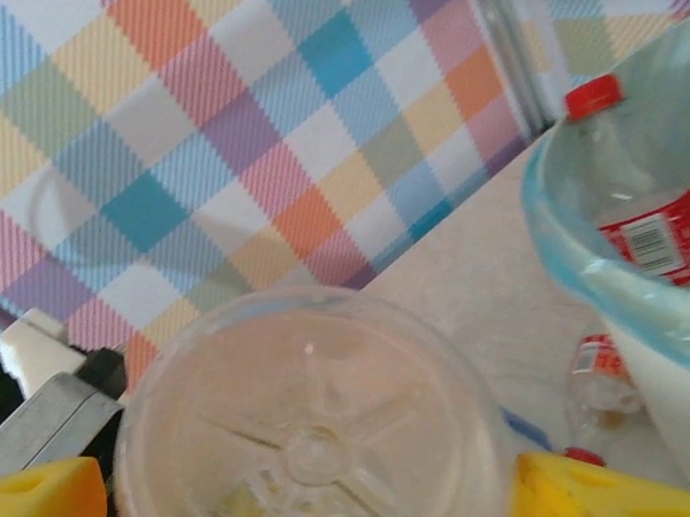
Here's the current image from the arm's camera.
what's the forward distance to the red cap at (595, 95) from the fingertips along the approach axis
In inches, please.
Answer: Around 10.2 inches to go.
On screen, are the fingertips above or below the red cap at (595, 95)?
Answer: In the image, the fingertips are below the red cap at (595, 95).
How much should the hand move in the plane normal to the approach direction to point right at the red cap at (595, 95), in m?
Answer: Go 0.174 meters right and 0.036 meters up.
